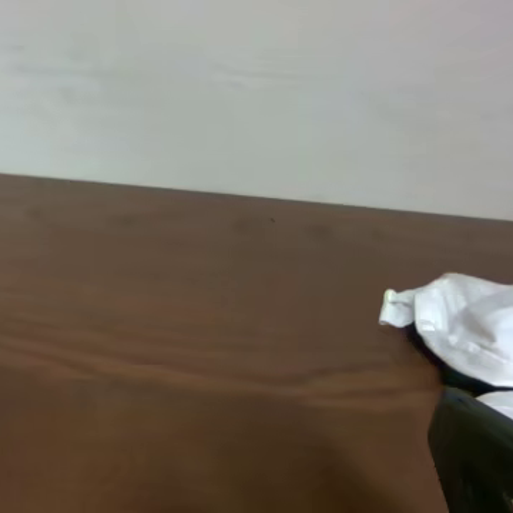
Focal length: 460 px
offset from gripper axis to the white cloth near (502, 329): 19.3 cm right, then 9.6 cm down
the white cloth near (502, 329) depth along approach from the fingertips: 18.0 cm
